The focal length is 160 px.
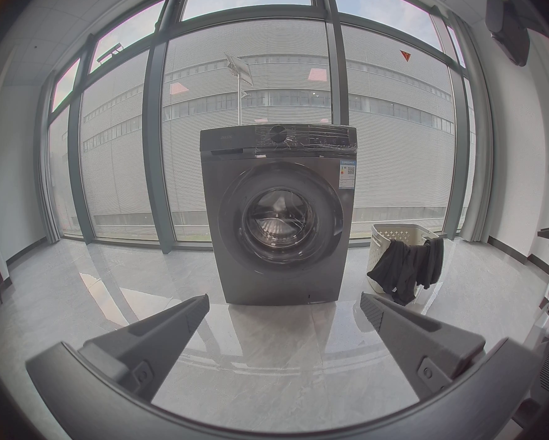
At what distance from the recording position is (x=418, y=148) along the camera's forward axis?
3.462ft

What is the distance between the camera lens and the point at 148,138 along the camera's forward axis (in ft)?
3.20

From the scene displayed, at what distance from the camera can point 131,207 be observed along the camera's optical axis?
4.286 feet

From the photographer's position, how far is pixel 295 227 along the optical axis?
647 millimetres

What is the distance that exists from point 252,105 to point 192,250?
1281 millimetres

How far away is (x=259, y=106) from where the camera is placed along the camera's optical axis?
1.02 meters

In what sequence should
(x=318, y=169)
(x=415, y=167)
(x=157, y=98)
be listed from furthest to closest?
(x=415, y=167) > (x=157, y=98) > (x=318, y=169)

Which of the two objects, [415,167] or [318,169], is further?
[415,167]

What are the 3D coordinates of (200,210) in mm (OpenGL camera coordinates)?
(-626, 77, -1302)

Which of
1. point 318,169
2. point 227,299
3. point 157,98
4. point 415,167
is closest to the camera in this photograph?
point 318,169

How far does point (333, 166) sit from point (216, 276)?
0.95m

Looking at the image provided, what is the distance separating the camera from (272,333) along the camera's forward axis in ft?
2.06

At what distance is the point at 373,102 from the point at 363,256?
1237 mm

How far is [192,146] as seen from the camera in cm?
112.7

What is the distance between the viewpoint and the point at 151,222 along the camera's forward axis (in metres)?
1.35

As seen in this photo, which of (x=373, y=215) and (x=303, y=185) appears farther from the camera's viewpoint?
(x=373, y=215)

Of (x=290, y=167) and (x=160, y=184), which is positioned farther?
(x=160, y=184)

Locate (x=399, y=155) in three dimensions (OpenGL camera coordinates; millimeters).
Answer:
(1057, 544, -1092)

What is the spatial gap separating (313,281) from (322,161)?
0.52m

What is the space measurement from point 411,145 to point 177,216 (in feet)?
7.14

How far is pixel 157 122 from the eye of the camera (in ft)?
3.37

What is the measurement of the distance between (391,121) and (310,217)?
119.9cm

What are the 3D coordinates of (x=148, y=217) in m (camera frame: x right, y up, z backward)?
(-1.217, 0.019, -1.336)
